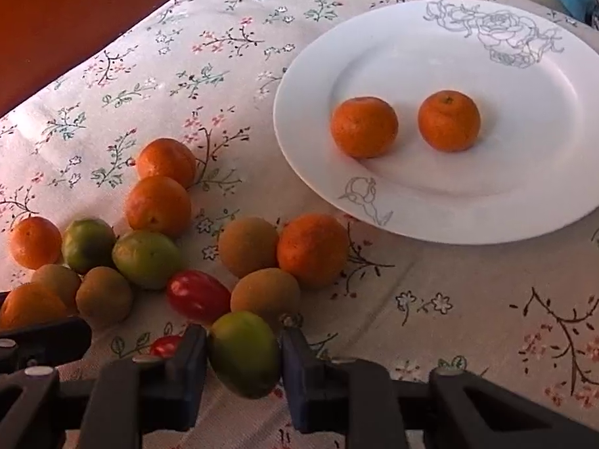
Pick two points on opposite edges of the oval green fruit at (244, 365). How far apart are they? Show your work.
Actual size ≈ 2.5 cm
Edges: (244, 311), (244, 396)
Size in pixels = 396 - 311 = 85 px
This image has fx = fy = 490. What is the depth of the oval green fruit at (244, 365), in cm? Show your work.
Depth = focal length · actual size / size in pixels = 490 · 2.5 / 85 = 14.4 cm
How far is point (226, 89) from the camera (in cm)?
32.4
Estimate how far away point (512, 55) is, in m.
0.256
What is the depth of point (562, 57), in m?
0.235
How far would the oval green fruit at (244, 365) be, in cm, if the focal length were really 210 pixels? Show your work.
Depth = focal length · actual size / size in pixels = 210 · 2.5 / 85 = 6.2 cm
